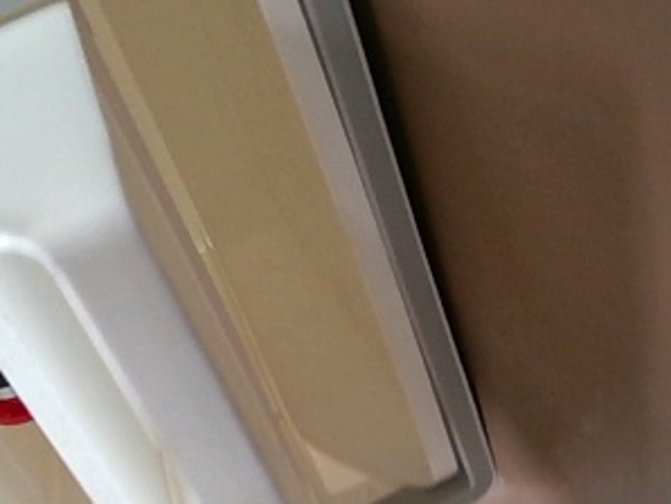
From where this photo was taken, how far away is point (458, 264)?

approx. 12.3 inches

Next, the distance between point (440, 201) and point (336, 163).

approx. 1.6 inches

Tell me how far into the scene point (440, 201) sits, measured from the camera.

approx. 12.0 inches

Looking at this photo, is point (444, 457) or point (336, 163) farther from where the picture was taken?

point (444, 457)

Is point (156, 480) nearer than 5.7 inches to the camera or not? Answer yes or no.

no

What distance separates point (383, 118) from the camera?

approx. 13.0 inches

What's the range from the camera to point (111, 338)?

approx. 5.7 inches

